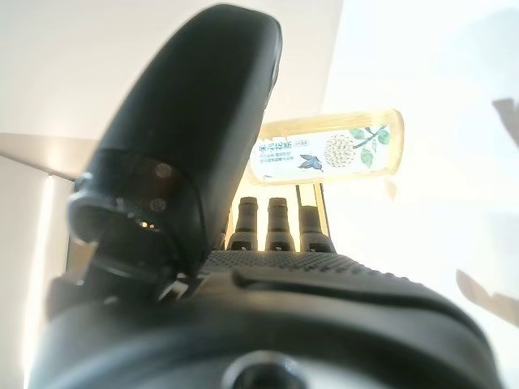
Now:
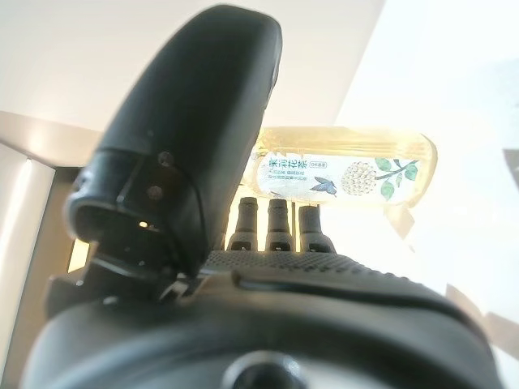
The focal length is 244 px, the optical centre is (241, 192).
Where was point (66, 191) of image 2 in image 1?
hidden
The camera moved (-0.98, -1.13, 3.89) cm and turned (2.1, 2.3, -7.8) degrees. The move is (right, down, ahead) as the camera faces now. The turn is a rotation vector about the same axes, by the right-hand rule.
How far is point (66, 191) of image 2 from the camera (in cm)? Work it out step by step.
Match in image 1: hidden, so can't triangulate
Depth by eye ≈ 61.3 cm
